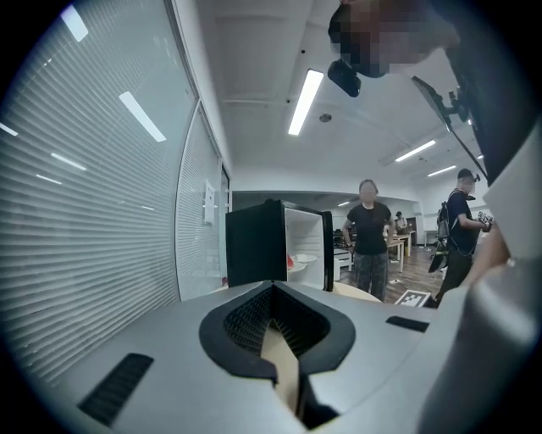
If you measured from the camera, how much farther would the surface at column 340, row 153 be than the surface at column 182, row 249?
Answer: around 2.55 m
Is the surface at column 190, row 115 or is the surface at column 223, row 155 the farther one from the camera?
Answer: the surface at column 223, row 155
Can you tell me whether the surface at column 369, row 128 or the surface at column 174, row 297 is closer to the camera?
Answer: the surface at column 174, row 297
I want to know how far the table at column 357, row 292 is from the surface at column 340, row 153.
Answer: around 4.02 m
